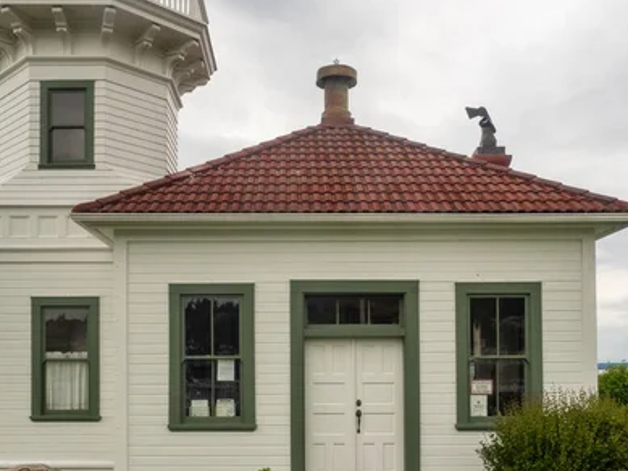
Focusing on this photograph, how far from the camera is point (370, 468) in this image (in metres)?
10.2

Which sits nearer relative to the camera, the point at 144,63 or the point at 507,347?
the point at 507,347

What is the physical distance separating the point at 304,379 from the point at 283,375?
295 millimetres

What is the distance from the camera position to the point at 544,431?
822 centimetres

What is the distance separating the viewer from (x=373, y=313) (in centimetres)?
1037

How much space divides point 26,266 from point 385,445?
20.0 feet

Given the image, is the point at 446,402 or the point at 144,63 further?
the point at 144,63

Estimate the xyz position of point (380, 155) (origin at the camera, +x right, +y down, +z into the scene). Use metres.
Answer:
(1.05, -1.26, 11.68)

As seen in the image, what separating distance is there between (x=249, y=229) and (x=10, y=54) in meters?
5.46

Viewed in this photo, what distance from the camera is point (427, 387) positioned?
1012 centimetres

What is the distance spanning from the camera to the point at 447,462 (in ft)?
33.0

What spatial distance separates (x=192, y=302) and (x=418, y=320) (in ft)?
10.2

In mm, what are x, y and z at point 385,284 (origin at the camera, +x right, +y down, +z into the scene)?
(981, 675, 10236)

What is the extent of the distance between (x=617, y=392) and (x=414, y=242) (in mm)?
7561

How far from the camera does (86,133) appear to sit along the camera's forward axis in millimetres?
12048

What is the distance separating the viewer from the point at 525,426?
27.5 feet

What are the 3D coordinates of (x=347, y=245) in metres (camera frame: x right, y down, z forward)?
(0.47, 0.14, 10.28)

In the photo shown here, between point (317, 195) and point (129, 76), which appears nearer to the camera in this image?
point (317, 195)

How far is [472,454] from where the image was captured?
1002 cm

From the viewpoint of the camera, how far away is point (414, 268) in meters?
10.2

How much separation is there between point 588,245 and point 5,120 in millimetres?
9396
